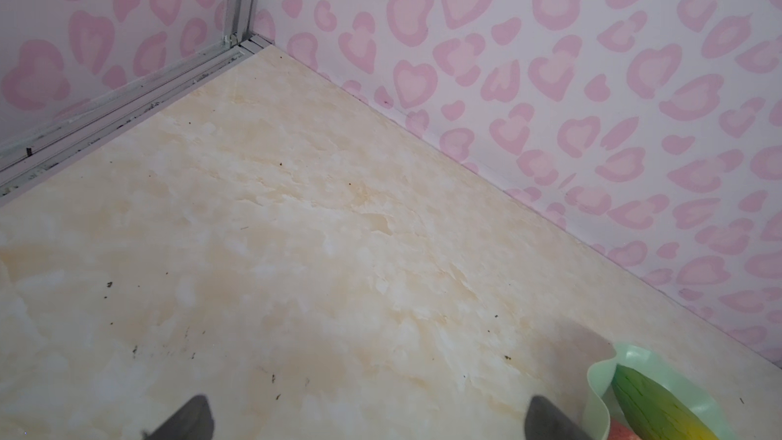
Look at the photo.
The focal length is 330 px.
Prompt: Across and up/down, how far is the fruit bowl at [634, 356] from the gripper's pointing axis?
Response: Right 29.7 cm, down 19.5 cm

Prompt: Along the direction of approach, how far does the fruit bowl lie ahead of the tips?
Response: ~19.9 cm

